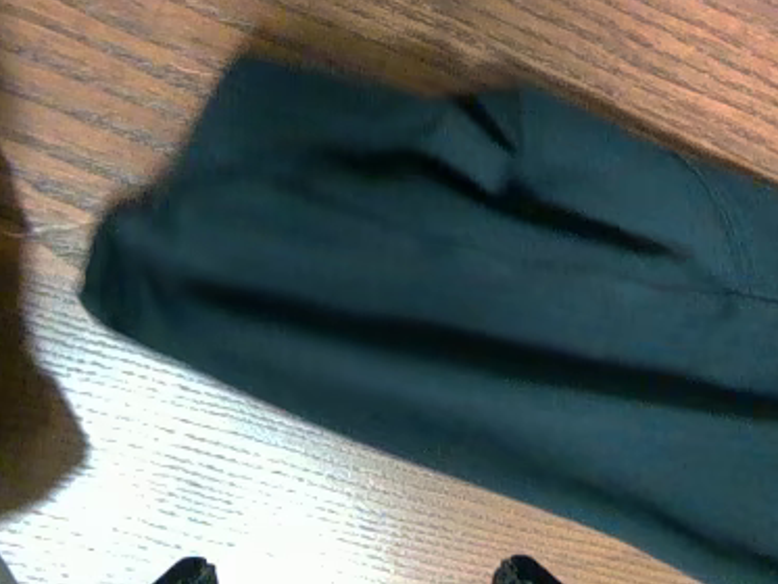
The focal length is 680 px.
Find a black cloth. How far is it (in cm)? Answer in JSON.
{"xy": [512, 290], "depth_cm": 22.3}
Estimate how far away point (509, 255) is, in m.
0.220
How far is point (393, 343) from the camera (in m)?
0.223
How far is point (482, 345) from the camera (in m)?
0.227
